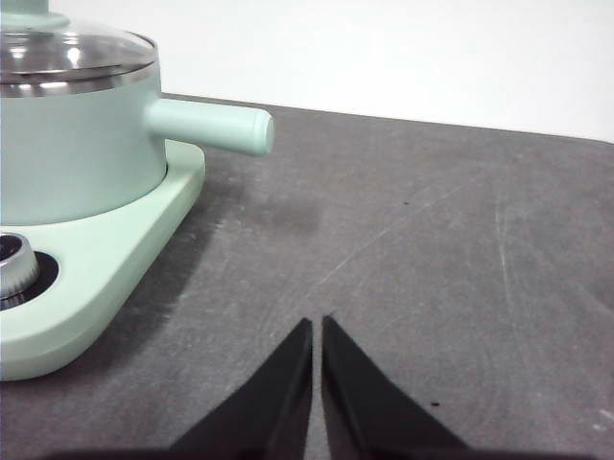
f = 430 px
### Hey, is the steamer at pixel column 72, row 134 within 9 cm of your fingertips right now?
No

